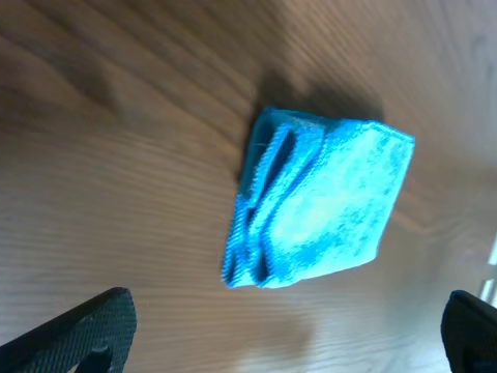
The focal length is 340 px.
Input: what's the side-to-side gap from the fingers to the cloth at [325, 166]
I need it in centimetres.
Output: Right: 2.4 centimetres.
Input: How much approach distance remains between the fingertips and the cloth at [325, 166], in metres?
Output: 0.111 metres.
